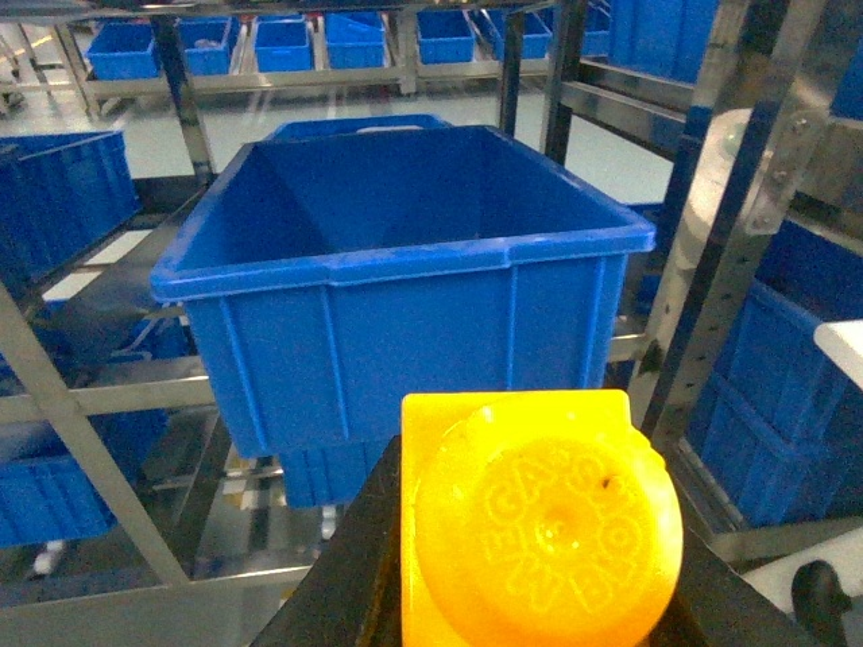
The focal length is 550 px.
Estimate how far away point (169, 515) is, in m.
0.781
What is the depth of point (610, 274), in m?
0.412
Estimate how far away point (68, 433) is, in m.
0.586
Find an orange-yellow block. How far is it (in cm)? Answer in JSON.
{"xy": [538, 519], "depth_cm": 6.1}
